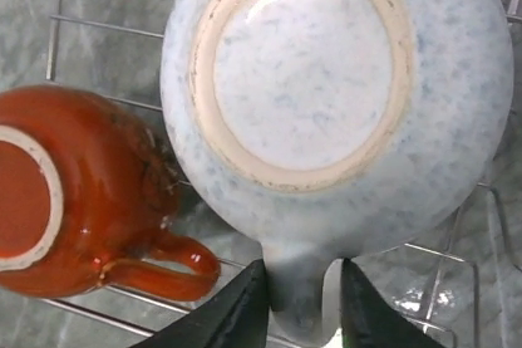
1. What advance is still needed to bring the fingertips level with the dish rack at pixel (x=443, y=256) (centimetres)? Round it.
About 5 centimeters along the axis.
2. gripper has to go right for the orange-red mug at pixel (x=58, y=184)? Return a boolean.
false
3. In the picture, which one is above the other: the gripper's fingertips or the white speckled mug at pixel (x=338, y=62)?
In the picture, the white speckled mug at pixel (x=338, y=62) is above the gripper's fingertips.
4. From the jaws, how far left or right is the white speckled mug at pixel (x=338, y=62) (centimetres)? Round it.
My estimate is 1 centimeter right.
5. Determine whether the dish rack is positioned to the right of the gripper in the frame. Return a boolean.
true
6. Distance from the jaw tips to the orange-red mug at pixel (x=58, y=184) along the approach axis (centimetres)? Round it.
Approximately 3 centimeters.
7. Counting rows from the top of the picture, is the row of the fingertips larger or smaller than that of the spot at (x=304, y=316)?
The row number is smaller for the fingertips.
